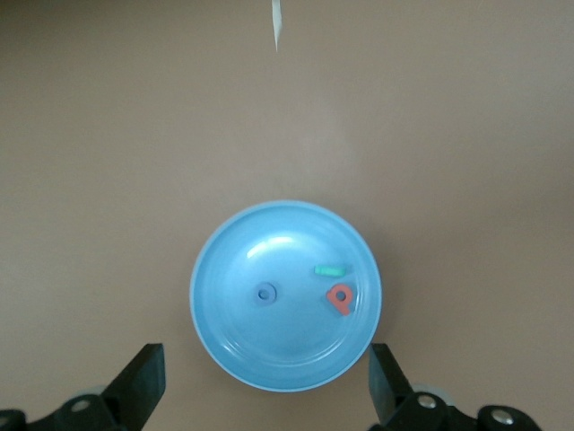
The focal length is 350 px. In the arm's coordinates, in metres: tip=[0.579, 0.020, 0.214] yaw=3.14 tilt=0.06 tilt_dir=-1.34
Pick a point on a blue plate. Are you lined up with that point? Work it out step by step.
Blue plate: pixel (285, 294)
Where the gripper would land: (283, 271)
Offset right in the picture ≈ 0.001 m
Offset up in the picture ≈ -0.025 m
Picture right, in the arm's axes = (cos(yaw), sin(yaw)) = (cos(3.14), sin(3.14)) = (-1.000, 0.002)
Picture up, in the arm's axes = (-sin(yaw), cos(yaw)) = (-0.002, -1.000)
Move = offset right × picture right + offset up × picture up = 0.001 × (-1.000, 0.002) + (-0.025) × (-0.002, -1.000) = (-0.001, 0.025) m
Target = tip + move = (0.579, 0.020) + (-0.001, 0.025) = (0.578, 0.045) m
Distance to move = √((-0.001)² + 0.025²) = 0.025 m
Lined up (within 0.02 m)? 0.025 ≥ 0.02, so no
